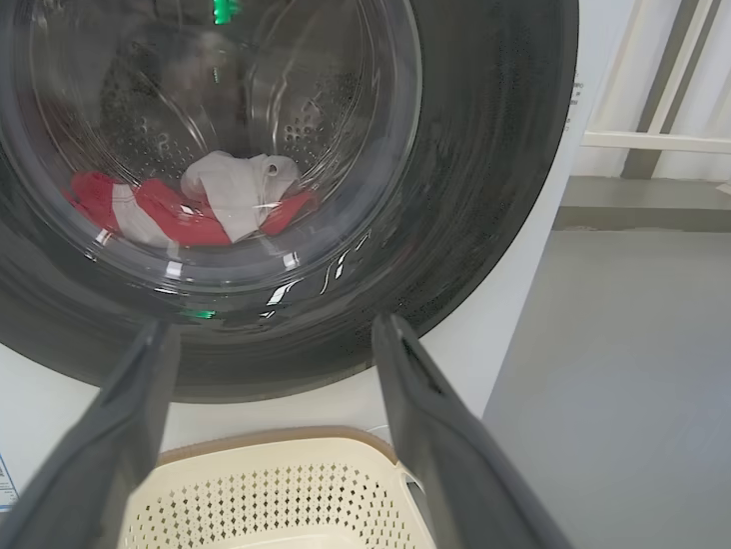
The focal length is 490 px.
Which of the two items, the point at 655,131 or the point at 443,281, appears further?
the point at 655,131

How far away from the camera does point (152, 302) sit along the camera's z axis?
14.28 inches

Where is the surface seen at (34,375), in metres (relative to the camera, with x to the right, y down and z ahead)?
(-0.287, 0.090, 0.386)

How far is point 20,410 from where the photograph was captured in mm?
403

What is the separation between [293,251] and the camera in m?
0.414

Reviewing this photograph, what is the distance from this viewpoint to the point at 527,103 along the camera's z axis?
333 millimetres

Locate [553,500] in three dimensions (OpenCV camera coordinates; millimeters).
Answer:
(224, 273, 636)

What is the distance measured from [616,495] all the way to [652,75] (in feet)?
3.779

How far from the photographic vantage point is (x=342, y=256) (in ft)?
1.308

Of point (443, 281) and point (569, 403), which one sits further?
point (569, 403)

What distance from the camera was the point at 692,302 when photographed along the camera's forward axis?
1.108 metres

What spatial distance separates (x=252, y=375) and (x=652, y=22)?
139.3cm

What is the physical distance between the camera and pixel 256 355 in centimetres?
38.9

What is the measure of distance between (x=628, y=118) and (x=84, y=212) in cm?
146.8

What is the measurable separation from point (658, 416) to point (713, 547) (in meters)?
0.215

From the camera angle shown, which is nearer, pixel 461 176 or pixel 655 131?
pixel 461 176

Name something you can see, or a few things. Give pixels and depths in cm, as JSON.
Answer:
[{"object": "basket", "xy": [273, 497], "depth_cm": 51.1}]

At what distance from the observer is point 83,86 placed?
33.5 cm
